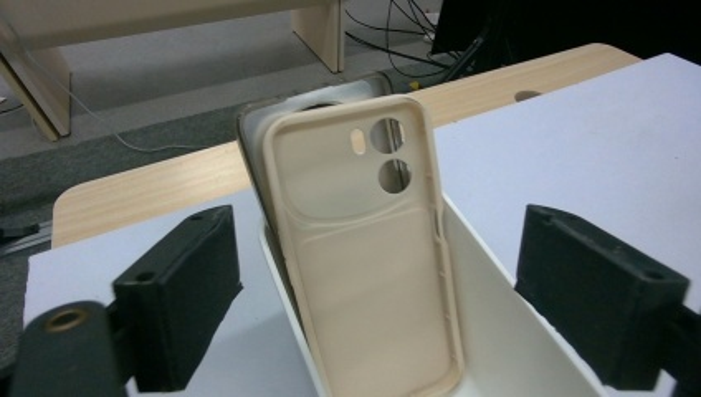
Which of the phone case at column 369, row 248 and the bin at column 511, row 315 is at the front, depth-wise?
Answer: The bin.
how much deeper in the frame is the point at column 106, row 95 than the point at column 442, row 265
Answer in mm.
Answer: Around 1439 mm.
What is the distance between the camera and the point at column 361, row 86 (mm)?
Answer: Around 173 mm.
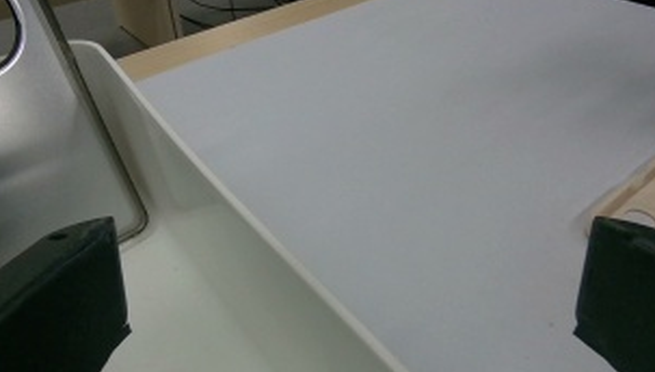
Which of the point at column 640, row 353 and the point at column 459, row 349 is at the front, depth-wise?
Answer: The point at column 640, row 353.
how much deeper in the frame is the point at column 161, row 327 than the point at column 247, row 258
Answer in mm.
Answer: Around 58 mm.
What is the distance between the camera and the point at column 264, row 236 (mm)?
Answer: Around 143 mm.
